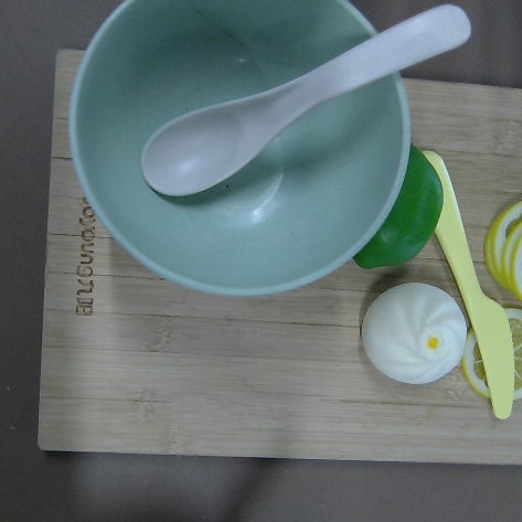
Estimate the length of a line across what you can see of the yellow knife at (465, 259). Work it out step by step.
Physical size: about 16.5 cm
Edges: (430, 151), (512, 401)
Apparent size = sqrt((512 - 430)^2 + (401 - 151)^2) = 263 px
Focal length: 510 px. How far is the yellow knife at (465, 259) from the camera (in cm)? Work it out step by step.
Depth = focal length * physical size / apparent size = 510 * 16.5 / 263 = 32.0 cm
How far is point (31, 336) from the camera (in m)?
0.317
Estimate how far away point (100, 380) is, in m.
0.306
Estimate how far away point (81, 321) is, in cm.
30.4
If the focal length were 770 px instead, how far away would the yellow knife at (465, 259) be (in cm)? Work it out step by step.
Depth = focal length * physical size / apparent size = 770 * 16.5 / 263 = 48.3 cm
